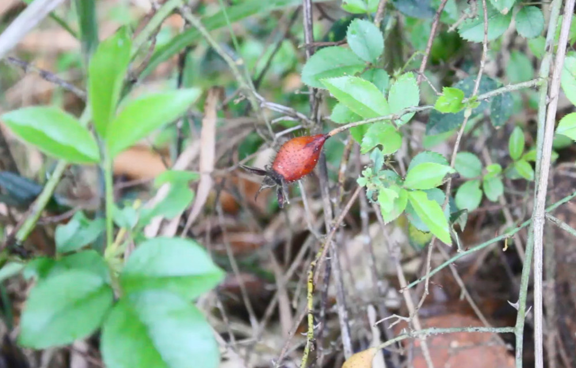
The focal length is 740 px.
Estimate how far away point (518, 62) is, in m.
0.377
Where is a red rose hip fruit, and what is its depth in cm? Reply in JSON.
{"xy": [291, 164], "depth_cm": 27.1}
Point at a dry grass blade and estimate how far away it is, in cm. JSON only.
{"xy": [205, 155], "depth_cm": 36.5}
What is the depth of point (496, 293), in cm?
42.8
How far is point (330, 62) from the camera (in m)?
0.296
